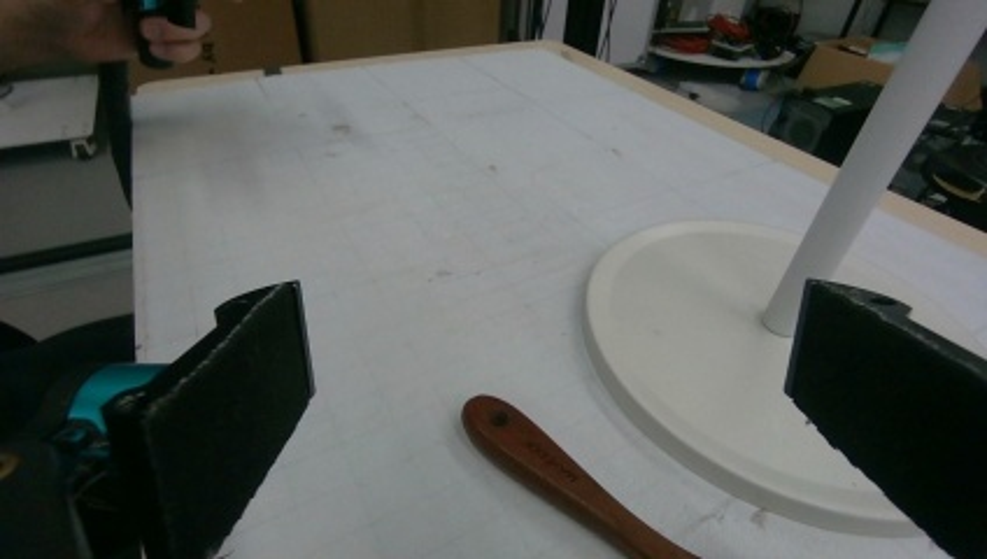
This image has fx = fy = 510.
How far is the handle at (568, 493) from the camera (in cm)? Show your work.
True size ≈ 1.6 cm
Opposite edges: (559, 506), (587, 472)
Apparent size = √((587 - 559)² + (506 - 472)²) = 44 px
Depth = focal length × true size / apparent size = 510 × 1.6 / 44 = 18.5 cm
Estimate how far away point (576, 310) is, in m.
0.284
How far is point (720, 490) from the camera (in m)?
0.203
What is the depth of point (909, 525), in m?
0.188
